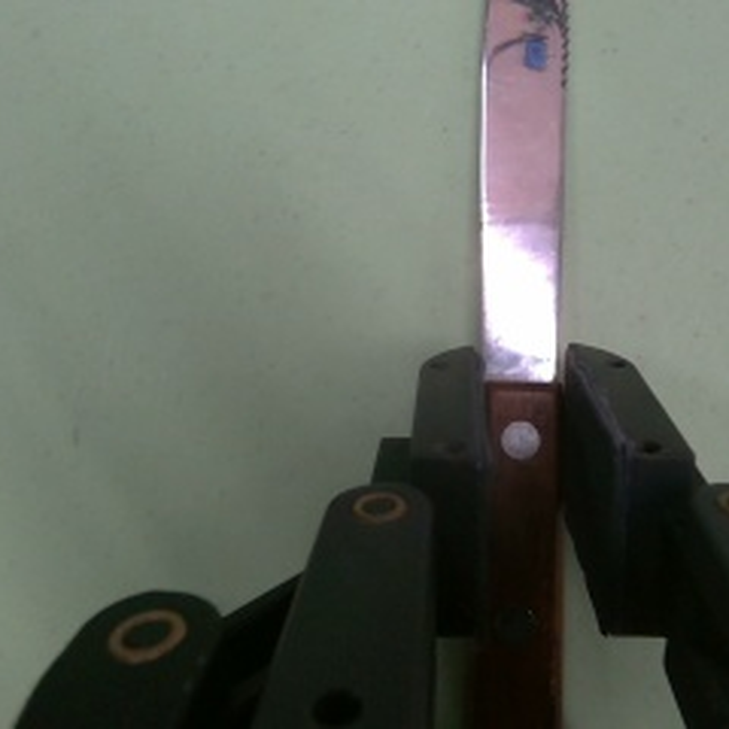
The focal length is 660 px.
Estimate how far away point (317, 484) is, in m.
0.12
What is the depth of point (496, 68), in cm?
12.1
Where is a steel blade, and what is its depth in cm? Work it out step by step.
Pixel: (523, 195)
Opposite edges: (481, 191), (560, 191)
Apparent span = 560 - 481 = 79 px
Actual span ≈ 1.4 cm
Distance from the camera = focal length * actual span / apparent span = 660 * 1.4 / 79 = 11.7 cm
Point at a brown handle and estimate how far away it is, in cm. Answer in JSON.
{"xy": [520, 533], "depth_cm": 8.9}
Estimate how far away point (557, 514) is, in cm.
9.0
